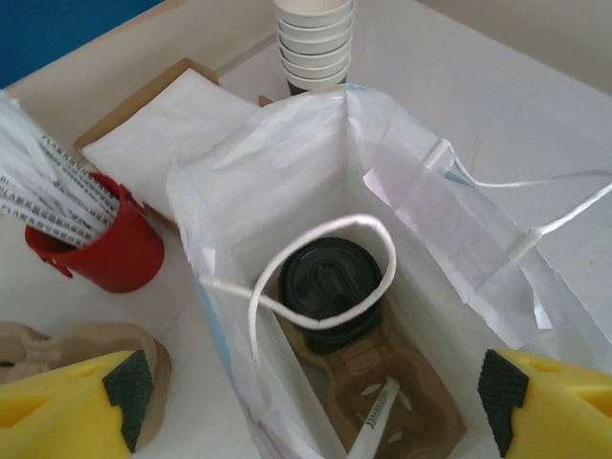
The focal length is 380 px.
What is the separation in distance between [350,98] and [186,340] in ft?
1.057

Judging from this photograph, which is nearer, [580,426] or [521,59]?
[580,426]

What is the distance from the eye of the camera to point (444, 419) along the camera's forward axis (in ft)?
1.109

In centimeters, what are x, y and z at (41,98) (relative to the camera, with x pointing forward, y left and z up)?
(48.0, 34.2, 16.8)

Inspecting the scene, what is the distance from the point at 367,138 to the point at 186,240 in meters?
0.123

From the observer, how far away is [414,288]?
28.3 centimetres

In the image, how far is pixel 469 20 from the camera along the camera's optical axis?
26.73 inches

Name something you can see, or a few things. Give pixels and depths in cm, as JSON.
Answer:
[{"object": "open white paper bag", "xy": [287, 172], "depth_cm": 26.3}, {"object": "brown cardboard carrier", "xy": [421, 371], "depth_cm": 34.8}, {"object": "wrapped straw", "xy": [373, 421], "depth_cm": 24.7}, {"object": "takeout coffee", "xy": [333, 287], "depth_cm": 30.6}]

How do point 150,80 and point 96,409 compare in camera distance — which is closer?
point 96,409

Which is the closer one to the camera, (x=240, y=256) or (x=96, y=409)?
(x=96, y=409)

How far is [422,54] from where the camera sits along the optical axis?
61.7 centimetres

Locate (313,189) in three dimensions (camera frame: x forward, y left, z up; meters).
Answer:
(0.291, -0.005, 0.030)

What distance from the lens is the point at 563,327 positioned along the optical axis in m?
0.158

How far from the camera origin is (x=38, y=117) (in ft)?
1.608

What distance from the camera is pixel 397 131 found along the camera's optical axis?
211 millimetres

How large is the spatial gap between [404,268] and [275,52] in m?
0.507

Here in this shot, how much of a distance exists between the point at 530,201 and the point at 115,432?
0.517m

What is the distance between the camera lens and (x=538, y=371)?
0.076 meters
